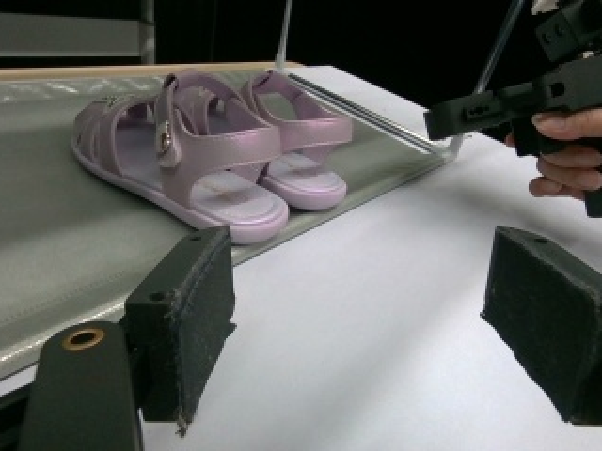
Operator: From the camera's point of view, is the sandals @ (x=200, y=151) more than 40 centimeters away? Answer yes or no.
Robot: no
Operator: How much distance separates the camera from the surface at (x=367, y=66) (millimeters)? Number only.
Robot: 1381
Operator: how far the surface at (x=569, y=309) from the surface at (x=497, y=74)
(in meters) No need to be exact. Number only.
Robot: 1.24
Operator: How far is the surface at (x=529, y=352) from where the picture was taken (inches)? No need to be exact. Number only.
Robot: 3
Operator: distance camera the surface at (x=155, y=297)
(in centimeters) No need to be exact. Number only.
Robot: 7
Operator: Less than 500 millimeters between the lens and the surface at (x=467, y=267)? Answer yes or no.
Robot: yes
